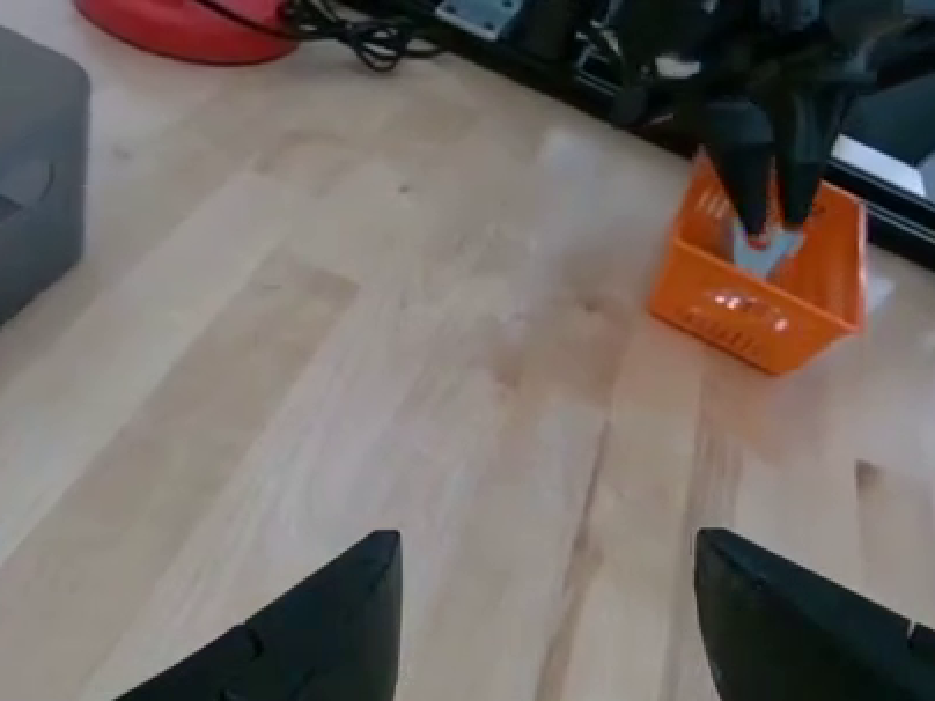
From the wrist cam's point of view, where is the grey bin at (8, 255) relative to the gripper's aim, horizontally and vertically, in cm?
Left: 19.0 centimetres, up: 1.9 centimetres
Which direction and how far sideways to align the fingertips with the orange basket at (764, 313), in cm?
Right: 14.5 centimetres
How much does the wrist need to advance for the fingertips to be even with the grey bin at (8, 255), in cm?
Approx. 19.2 centimetres
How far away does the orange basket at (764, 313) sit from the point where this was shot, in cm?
Approx. 40.4 centimetres
